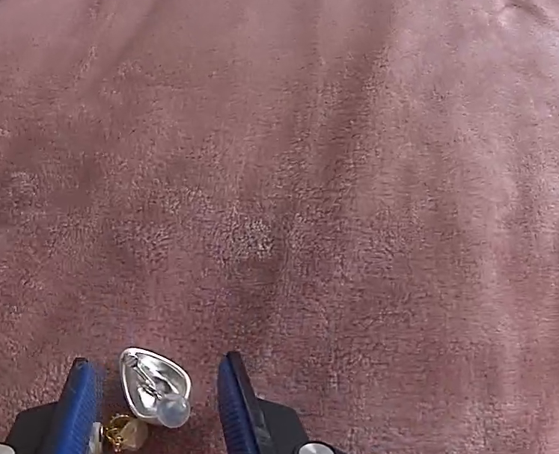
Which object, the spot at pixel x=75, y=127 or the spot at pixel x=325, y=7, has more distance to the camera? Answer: The spot at pixel x=325, y=7.
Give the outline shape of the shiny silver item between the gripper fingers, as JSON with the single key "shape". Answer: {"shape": "rounded teardrop"}
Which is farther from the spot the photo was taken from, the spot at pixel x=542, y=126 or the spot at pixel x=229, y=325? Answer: The spot at pixel x=542, y=126.
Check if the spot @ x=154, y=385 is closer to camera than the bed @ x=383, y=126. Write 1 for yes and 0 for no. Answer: 1
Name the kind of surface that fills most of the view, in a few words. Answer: A plush, dusty pink fabric
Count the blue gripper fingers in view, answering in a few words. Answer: Two fingers
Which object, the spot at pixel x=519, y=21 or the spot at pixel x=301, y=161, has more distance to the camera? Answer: The spot at pixel x=519, y=21.
